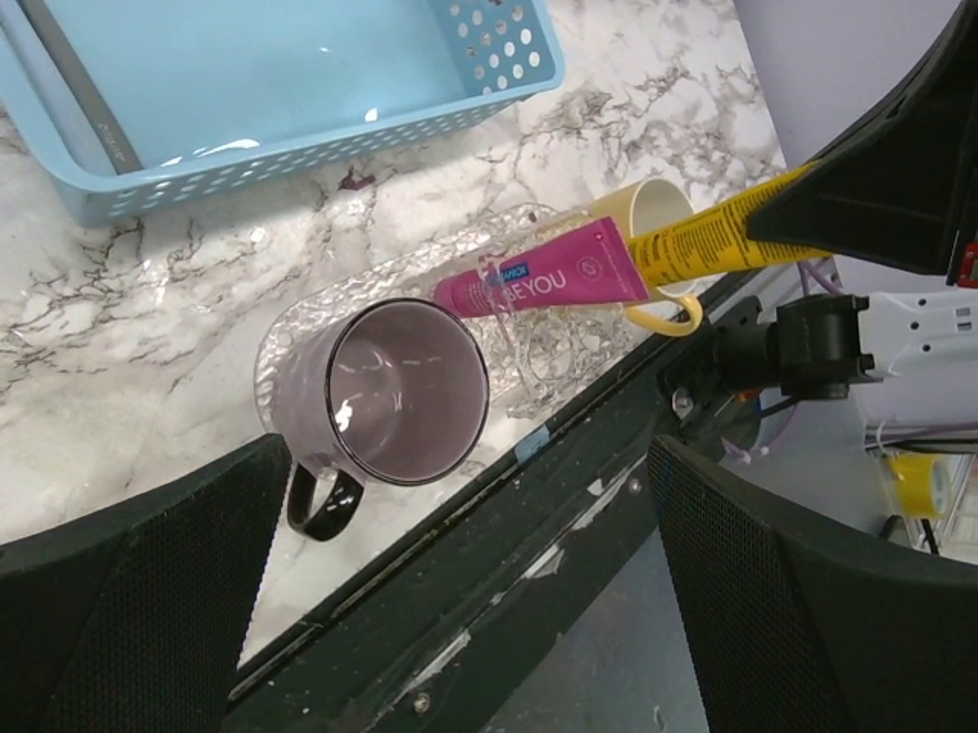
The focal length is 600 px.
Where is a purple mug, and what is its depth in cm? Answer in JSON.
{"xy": [382, 397], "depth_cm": 35.9}
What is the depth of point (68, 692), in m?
0.073
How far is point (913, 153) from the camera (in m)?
0.211
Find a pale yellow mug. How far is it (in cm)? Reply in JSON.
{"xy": [650, 205], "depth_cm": 41.7}
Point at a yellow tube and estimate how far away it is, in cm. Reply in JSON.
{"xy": [708, 243], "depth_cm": 29.0}
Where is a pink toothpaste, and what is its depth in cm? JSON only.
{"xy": [582, 268], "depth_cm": 30.3}
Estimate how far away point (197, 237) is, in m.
0.315
